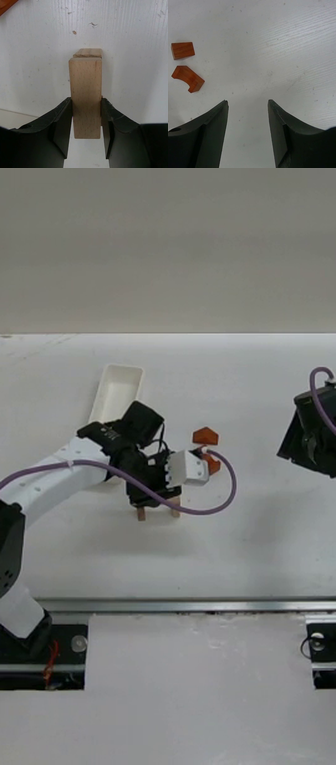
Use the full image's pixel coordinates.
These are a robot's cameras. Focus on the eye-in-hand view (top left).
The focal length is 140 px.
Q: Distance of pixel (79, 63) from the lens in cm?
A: Seen from the camera, pixel (79, 63) lies at a depth of 12.4 cm.
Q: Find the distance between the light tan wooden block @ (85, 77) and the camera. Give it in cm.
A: From the viewpoint of this photo, the light tan wooden block @ (85, 77) is 12.8 cm away.
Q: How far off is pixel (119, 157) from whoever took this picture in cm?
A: The distance from the camera to pixel (119, 157) is 6.2 cm.
